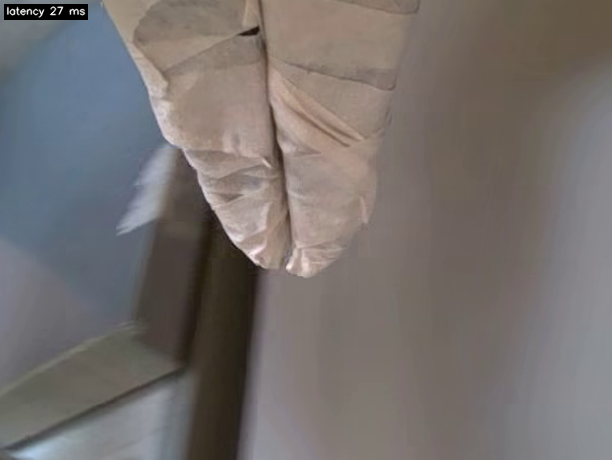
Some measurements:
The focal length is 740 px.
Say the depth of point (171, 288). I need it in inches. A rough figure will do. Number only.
21
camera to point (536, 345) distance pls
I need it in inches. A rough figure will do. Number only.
15
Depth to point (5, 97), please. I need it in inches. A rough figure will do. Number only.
46
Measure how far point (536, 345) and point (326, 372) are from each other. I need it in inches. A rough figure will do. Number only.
6
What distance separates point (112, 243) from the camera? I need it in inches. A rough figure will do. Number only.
23
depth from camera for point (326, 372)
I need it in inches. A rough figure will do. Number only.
18
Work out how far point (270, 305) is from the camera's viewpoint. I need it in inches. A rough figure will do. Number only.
22
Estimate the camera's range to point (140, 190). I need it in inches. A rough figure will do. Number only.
24
